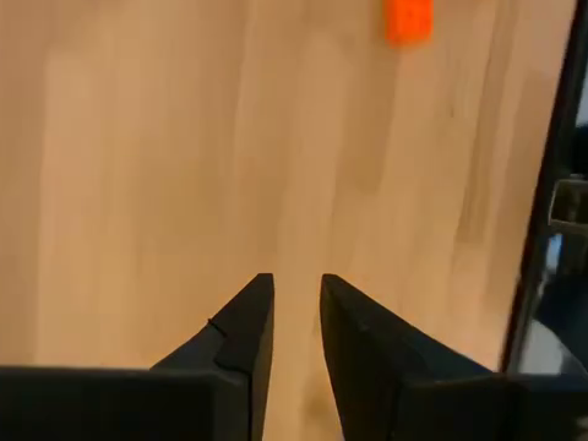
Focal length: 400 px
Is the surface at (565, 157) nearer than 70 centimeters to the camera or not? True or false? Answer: true
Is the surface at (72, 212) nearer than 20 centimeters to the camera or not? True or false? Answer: false
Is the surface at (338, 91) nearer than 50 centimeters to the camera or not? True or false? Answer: true
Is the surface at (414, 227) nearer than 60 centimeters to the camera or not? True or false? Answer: true
